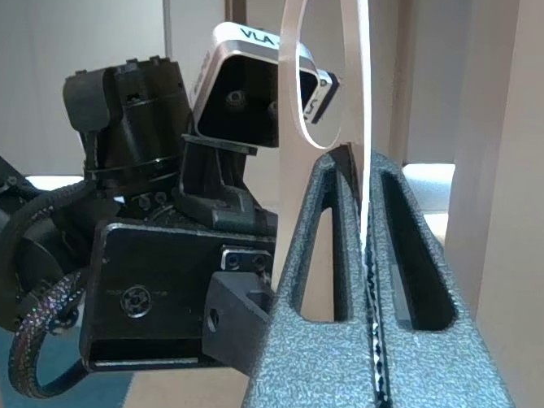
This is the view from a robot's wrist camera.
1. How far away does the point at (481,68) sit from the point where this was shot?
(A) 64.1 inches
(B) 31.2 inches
(B) 31.2 inches
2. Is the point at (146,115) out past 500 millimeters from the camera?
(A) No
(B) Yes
(A) No
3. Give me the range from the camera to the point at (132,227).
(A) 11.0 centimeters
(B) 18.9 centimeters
(B) 18.9 centimeters
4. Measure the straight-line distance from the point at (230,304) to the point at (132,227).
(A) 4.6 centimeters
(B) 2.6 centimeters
(A) 4.6 centimeters
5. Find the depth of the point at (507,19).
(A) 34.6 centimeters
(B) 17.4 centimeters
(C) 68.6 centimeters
(C) 68.6 centimeters
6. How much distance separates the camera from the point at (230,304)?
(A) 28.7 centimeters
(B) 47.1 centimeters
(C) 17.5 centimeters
(C) 17.5 centimeters
